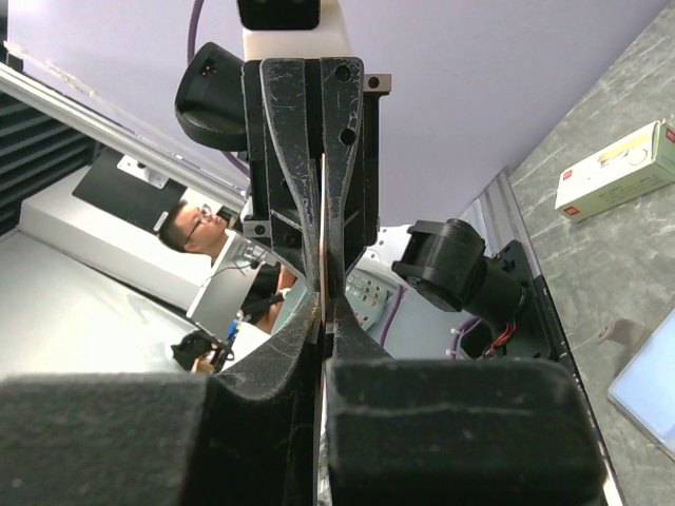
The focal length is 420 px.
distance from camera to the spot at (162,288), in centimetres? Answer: 308.1 cm
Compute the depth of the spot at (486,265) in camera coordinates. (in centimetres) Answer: 45.0 cm
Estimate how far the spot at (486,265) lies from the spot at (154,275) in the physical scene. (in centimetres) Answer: 302.6 cm
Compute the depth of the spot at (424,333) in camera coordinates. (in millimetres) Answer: 669 mm
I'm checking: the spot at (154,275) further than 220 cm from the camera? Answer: yes
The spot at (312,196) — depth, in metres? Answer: 0.181 m
